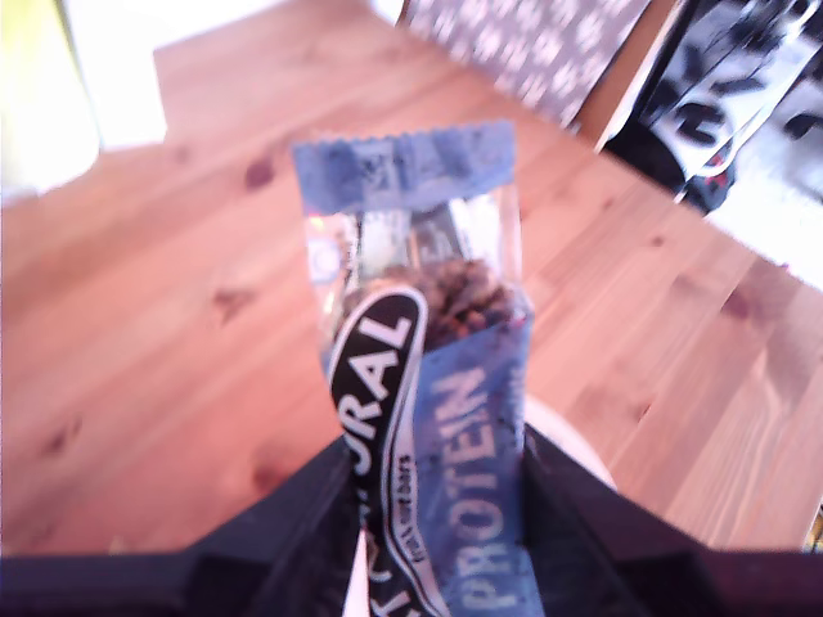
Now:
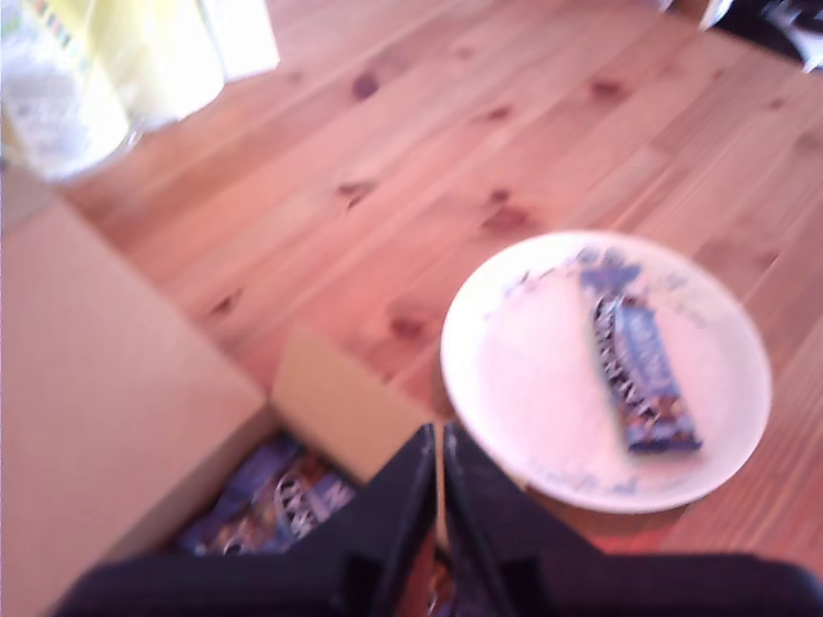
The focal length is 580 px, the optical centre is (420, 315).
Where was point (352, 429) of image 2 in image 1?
out of view
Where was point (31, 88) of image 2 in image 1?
out of view
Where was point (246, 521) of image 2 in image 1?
out of view
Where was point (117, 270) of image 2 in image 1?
out of view
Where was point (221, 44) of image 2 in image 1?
[96, 114]
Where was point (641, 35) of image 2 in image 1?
[541, 152]
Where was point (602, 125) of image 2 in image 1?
hidden
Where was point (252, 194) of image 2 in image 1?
[113, 295]
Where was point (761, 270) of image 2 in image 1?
[634, 423]
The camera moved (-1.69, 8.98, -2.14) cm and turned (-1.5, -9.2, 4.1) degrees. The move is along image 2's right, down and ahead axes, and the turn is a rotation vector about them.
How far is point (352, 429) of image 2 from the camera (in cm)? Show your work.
Match in image 1: out of view, so can't triangulate
Estimated depth ≈ 26.8 cm
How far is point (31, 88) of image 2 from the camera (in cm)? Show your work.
Match in image 1: out of view, so can't triangulate
Estimated depth ≈ 43.5 cm
